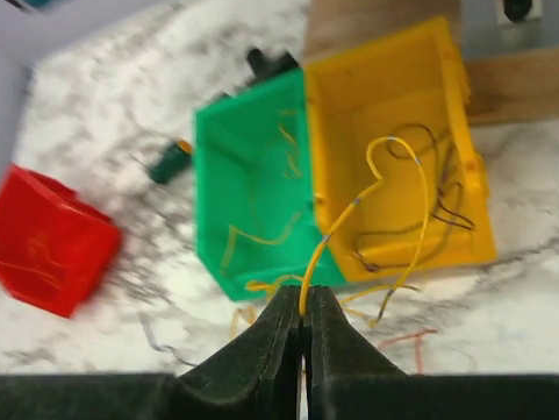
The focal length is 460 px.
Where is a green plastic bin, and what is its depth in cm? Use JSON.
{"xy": [253, 170], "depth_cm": 48.4}
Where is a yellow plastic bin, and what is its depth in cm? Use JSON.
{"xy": [400, 86], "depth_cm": 40.4}
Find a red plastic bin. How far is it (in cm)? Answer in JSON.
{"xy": [44, 243], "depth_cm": 59.6}
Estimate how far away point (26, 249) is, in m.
0.591
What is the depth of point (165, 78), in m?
0.610
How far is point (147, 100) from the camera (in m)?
0.615
